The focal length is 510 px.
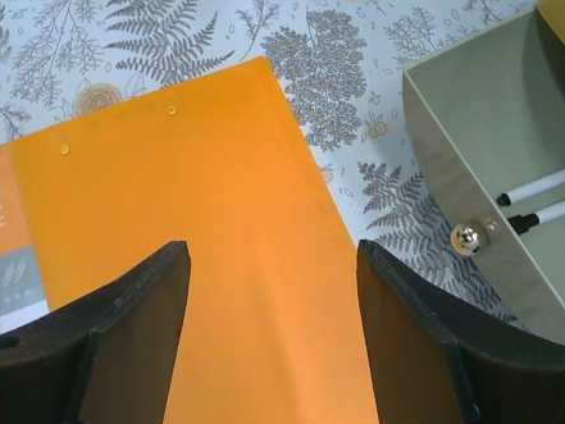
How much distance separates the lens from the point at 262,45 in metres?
0.42

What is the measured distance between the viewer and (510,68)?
13.55 inches

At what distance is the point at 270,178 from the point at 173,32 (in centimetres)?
15.9

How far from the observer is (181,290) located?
5.41 inches

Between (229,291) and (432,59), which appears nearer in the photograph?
(432,59)

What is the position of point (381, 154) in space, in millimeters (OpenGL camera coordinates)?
(76, 45, -390)

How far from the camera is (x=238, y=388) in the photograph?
0.34 m

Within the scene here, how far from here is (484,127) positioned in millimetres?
357

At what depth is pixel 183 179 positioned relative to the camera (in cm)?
37.6

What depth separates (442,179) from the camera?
328 millimetres

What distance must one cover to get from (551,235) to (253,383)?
0.23m

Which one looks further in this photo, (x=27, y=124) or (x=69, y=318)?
(x=27, y=124)

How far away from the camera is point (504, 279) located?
31.4 cm

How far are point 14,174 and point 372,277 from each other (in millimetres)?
335

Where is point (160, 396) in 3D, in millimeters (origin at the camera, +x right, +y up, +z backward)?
(-27, -41, -115)

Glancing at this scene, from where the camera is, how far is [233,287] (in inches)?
14.02

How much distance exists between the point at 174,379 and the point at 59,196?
0.515ft

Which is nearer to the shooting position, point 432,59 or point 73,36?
point 432,59

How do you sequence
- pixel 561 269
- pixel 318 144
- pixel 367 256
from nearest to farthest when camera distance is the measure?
pixel 367 256 → pixel 561 269 → pixel 318 144

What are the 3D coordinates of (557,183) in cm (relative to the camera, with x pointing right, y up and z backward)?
(19.5, 2.0, -35.7)

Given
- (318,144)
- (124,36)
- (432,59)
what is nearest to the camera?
(432,59)

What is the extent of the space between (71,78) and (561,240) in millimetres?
397

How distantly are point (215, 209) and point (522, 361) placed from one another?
31.8cm
